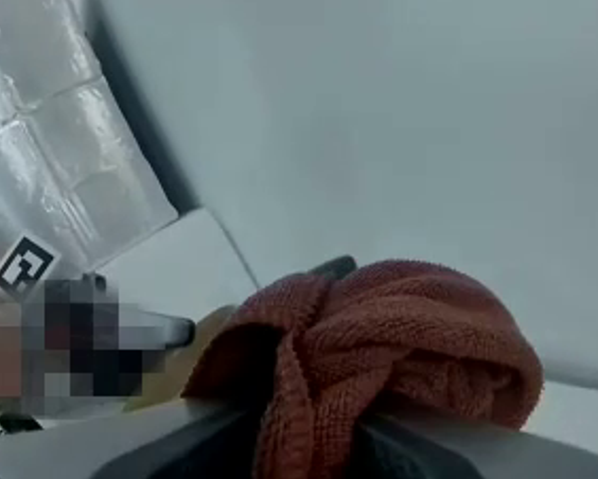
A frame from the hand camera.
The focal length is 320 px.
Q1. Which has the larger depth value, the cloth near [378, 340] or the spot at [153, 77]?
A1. The spot at [153, 77] is further away.

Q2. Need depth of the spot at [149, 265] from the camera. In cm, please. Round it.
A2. The camera is 57 cm from the spot at [149, 265].

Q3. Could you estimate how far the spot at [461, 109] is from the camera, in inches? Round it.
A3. Estimated at 9 in.

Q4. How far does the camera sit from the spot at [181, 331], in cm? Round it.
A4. Approximately 26 cm.

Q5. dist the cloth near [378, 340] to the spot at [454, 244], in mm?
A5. Looks like 250 mm.

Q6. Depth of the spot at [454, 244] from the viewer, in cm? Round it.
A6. Close to 30 cm.

